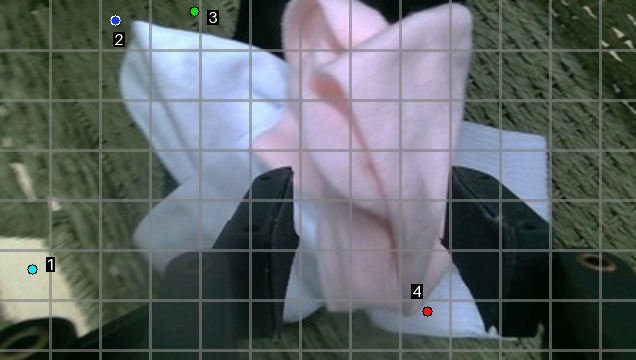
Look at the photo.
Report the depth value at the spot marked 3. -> approximately 212mm
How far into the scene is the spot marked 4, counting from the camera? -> approximately 176mm
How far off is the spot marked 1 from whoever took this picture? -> approximately 115mm
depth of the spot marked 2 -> approximately 213mm
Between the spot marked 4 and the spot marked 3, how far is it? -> approximately 198mm
